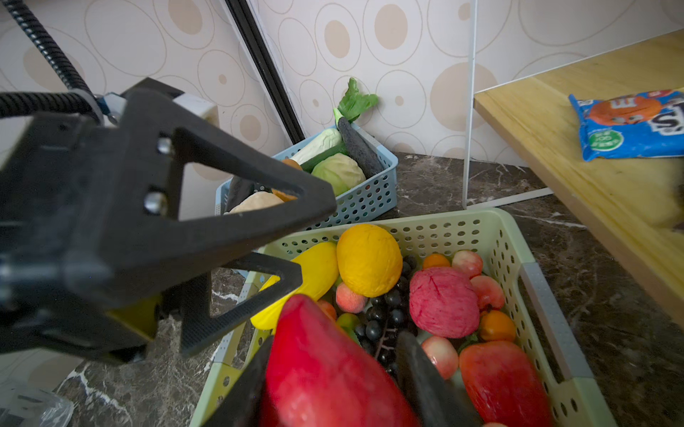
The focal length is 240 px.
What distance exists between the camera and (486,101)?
24.0 cm

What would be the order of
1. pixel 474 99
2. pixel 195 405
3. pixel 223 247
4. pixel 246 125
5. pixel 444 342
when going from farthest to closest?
pixel 246 125 > pixel 195 405 > pixel 474 99 > pixel 444 342 > pixel 223 247

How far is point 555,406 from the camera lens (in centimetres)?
17.0

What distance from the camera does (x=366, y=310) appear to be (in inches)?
11.47

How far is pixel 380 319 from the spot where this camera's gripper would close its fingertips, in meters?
0.18

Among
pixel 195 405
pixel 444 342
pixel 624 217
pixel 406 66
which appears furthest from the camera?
pixel 406 66

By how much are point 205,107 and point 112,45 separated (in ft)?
1.37

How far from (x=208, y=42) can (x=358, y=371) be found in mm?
629

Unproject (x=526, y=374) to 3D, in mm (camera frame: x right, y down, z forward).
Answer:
(141, 117, 182)

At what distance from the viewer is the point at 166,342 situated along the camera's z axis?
0.37 metres

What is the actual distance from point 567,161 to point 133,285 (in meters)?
0.24

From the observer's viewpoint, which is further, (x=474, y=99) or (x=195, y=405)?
(x=195, y=405)

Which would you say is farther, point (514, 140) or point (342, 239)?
point (342, 239)

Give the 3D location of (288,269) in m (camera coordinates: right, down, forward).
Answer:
(-0.037, 0.038, 0.168)

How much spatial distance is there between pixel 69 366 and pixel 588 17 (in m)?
0.90

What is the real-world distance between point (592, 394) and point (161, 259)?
0.762 ft

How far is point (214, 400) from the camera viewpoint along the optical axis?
0.21m

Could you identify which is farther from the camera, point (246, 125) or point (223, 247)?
point (246, 125)

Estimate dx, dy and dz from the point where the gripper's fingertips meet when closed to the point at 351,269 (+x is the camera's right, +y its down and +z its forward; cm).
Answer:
(1.1, 0.4, 14.3)

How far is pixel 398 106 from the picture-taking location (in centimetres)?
46.6

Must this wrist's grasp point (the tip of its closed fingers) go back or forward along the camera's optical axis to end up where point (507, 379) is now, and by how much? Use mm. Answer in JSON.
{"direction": "forward", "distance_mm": 88}

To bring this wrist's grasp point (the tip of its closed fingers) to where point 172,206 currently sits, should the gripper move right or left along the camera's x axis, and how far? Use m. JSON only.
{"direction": "left", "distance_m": 0.053}

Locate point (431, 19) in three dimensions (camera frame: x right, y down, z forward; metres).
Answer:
(0.132, -0.262, 0.347)

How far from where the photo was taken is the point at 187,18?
1.500ft

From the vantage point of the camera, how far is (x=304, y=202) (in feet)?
0.32

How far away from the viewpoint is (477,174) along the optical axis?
400 millimetres

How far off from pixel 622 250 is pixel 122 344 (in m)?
0.23
